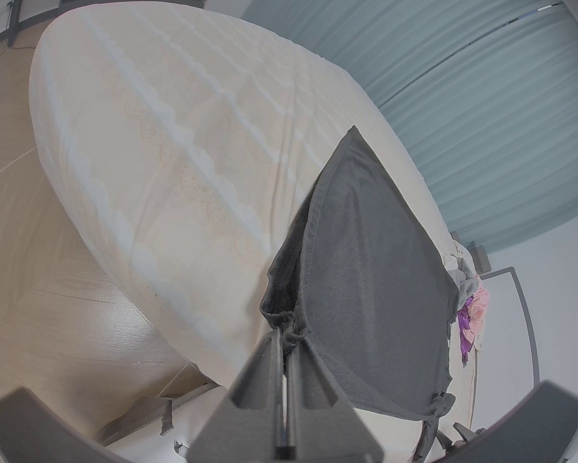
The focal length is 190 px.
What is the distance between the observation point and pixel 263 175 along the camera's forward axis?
0.552 feet

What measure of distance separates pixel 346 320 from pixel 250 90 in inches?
11.42

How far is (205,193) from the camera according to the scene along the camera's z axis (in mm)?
127

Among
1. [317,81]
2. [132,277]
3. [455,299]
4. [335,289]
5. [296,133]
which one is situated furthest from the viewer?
[455,299]

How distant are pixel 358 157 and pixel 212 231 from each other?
1.009 feet

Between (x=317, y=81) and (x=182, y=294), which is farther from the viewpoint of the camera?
(x=317, y=81)

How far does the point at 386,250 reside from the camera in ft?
0.917

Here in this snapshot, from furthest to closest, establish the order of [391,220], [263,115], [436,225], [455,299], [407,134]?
[407,134], [436,225], [455,299], [391,220], [263,115]

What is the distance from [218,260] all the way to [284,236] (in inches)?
2.37

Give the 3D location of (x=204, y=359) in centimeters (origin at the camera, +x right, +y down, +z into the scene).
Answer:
(-6.2, 9.4, 11.5)

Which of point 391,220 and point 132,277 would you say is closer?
point 132,277

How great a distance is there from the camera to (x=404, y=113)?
3.953 ft

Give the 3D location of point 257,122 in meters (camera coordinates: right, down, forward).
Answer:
(-0.034, -0.119, 0.191)

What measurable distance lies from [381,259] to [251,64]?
0.362m

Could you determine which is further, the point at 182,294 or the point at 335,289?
the point at 335,289

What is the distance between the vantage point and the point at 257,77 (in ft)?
0.766

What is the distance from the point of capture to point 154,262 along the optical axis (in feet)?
0.321

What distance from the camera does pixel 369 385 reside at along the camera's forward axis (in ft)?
0.518

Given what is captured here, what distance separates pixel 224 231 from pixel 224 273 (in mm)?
29

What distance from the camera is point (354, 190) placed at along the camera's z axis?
27.2 cm

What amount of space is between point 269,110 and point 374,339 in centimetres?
30.4

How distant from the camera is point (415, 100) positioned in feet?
3.667

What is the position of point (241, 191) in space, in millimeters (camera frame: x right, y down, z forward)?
(-37, -32, 147)
